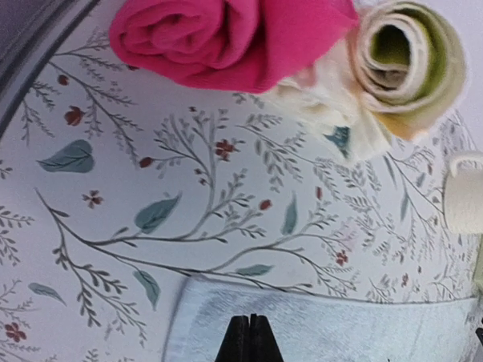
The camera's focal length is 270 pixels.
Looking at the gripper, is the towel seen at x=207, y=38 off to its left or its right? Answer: Left for the towel seen at x=207, y=38.
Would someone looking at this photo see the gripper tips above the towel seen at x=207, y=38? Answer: No.
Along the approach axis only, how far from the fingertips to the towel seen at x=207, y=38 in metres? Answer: I'd say 0.079 metres.
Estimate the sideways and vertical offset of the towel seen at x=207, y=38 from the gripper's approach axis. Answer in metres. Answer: Shift 0.021 metres to the left and 0.103 metres up.
